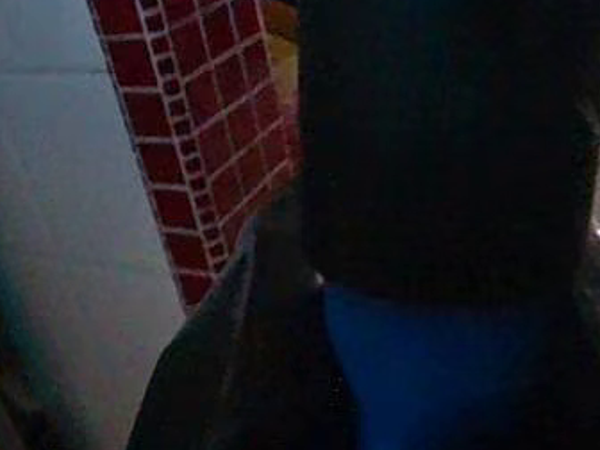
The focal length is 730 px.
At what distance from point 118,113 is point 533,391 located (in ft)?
2.121

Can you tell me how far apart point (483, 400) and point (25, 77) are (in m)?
0.727

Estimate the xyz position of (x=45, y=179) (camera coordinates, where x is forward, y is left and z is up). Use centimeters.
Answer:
(78.4, 26.8, 5.0)

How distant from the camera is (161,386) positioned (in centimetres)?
6.5

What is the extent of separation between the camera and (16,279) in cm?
91.8

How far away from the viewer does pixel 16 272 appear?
90.8 cm

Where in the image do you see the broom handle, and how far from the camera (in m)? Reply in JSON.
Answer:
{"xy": [433, 443], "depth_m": 0.062}

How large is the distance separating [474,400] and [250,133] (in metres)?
0.682

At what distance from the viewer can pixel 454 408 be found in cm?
6.2

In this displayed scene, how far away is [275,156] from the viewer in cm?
77.6

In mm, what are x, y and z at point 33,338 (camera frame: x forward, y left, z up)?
(974, 343, -144)

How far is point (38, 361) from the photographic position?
3.268ft

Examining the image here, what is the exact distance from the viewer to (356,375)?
63 millimetres

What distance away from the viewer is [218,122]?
0.681 meters
